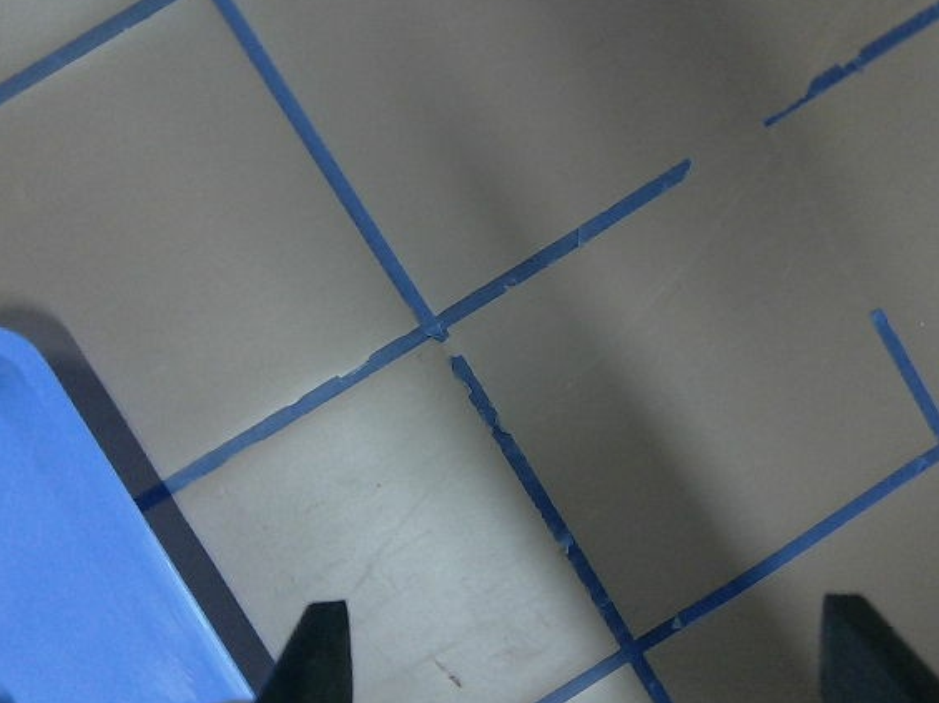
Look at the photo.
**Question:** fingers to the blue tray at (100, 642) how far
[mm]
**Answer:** Around 407 mm, I'd say.

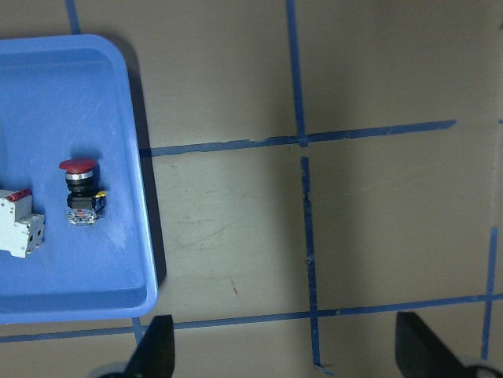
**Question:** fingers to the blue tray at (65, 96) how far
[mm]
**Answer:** Around 351 mm, I'd say.

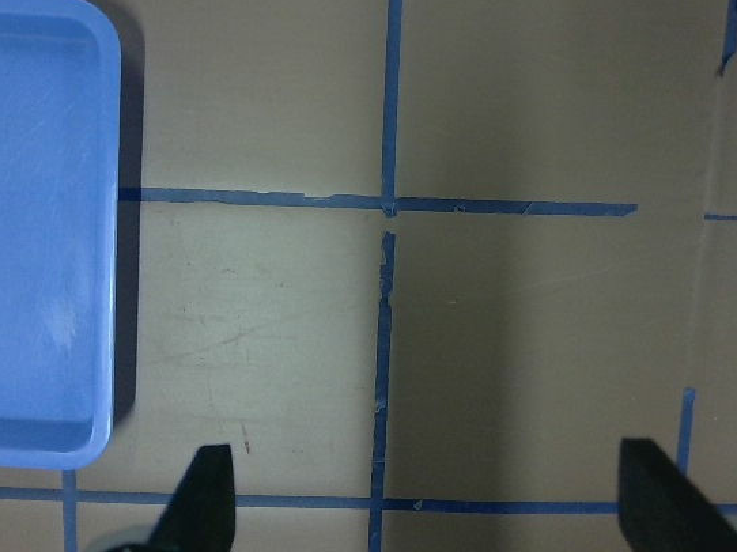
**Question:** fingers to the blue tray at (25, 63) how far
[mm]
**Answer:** Around 421 mm, I'd say.

